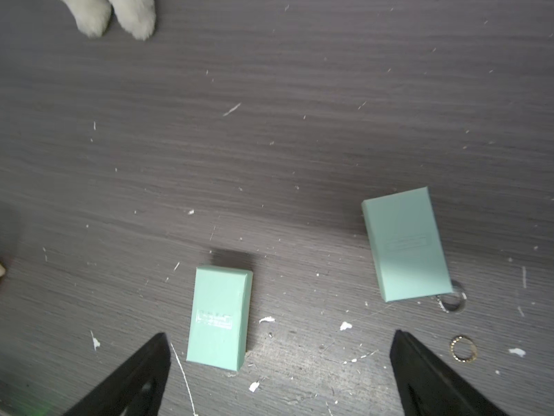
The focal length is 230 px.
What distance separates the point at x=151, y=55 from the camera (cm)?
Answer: 31.0 cm.
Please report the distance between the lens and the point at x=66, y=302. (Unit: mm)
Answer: 299 mm.
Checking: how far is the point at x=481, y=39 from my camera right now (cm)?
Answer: 21.4 cm.
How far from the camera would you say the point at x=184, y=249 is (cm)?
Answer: 26.6 cm.
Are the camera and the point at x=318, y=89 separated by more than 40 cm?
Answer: No.
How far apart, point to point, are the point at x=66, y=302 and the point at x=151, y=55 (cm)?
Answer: 31.0 cm.
